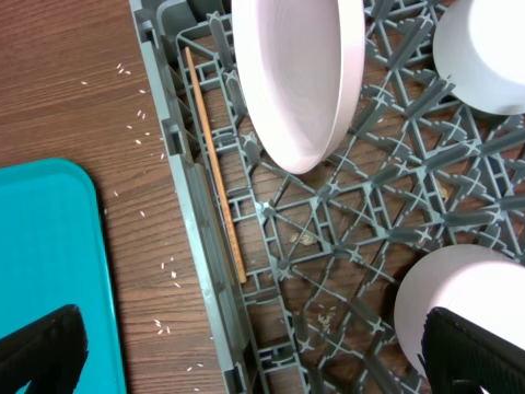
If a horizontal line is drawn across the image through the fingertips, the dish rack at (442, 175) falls above it.
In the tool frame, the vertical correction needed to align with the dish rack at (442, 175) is 4.9 cm down.
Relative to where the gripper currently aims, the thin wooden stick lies 6.7 cm to the left and 5.1 cm up.
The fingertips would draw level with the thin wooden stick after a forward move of 31.3 cm.
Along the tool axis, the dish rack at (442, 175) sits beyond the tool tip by 23.9 cm.
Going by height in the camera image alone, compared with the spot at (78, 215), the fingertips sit lower.
